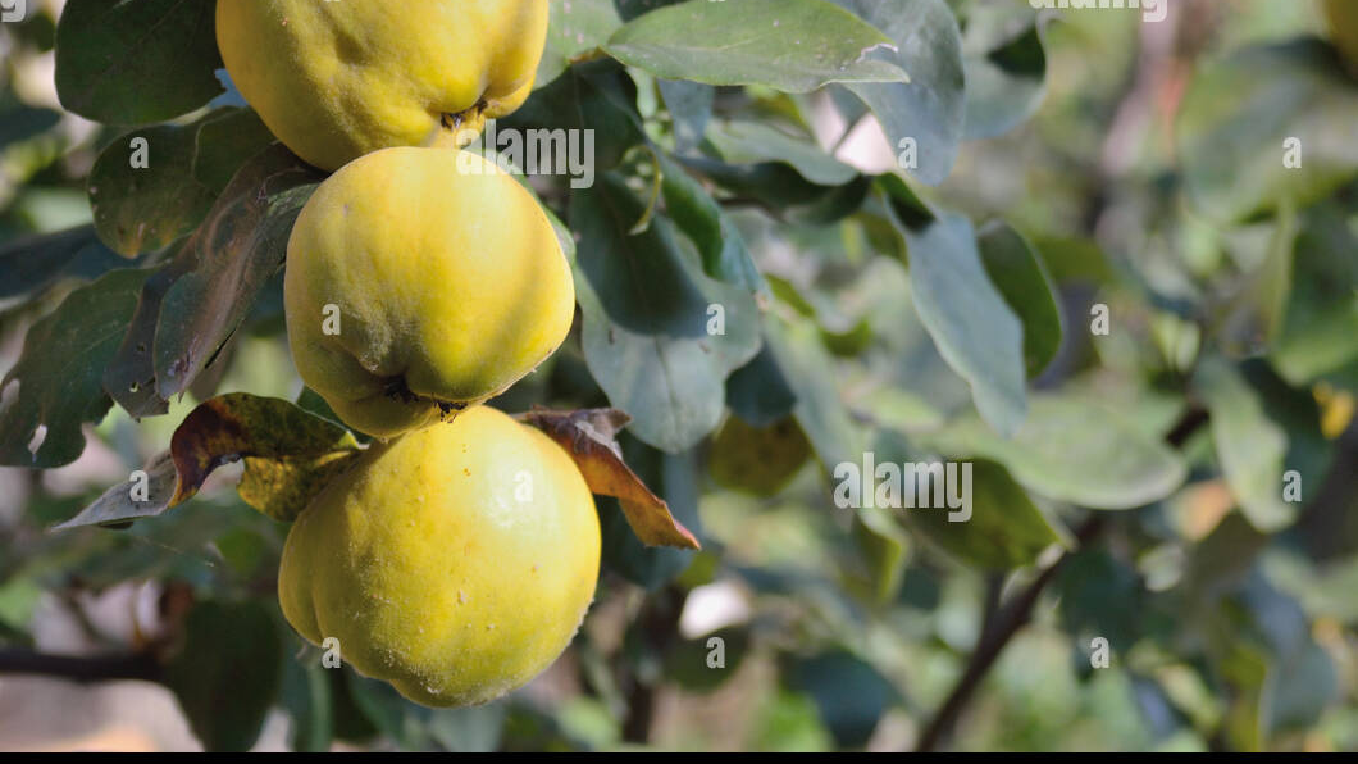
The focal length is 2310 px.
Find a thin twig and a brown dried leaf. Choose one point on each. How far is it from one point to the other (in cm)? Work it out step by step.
Thin twig: pixel (1026, 609), depth: about 93.7 cm
Brown dried leaf: pixel (610, 468), depth: about 55.5 cm
Difference across the image: about 20.8 cm
Depth difference = 93.7 - 55.5 = 38.2 cm
Total distance = sqrt(difference across the image^2 + depth difference^2) = sqrt(20.8^2 + 38.2^2) = 43.5 cm
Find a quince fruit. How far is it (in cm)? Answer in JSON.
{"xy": [382, 16], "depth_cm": 52.1}
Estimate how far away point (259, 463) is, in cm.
56.1
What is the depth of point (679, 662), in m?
0.932
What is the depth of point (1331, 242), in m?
0.853
